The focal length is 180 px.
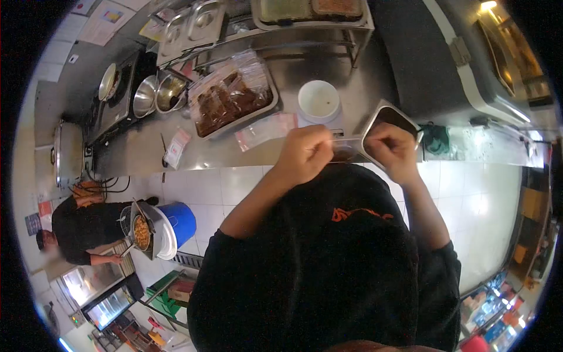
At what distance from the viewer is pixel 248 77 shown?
1.582 feet

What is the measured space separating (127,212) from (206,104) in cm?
145.2

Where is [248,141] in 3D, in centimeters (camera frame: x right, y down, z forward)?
(-12.9, -12.8, 56.3)

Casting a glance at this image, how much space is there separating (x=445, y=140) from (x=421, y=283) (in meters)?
0.442

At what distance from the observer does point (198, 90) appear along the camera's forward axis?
51.5 cm

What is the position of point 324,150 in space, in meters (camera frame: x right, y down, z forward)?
(0.056, -0.047, 0.270)

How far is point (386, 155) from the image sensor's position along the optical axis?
10.02 inches

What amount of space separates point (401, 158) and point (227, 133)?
0.507m

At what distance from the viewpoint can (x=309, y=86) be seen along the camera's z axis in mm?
431

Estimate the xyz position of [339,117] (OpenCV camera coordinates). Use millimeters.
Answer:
(152, -192, 503)

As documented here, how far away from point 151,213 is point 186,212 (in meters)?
0.437

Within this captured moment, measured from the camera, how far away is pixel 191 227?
1.673 metres

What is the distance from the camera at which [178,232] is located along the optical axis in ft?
5.482

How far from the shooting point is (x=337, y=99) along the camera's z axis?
44.2 centimetres

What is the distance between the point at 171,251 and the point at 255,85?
1486mm

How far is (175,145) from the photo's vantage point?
58.4 cm

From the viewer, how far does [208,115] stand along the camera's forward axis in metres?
0.527
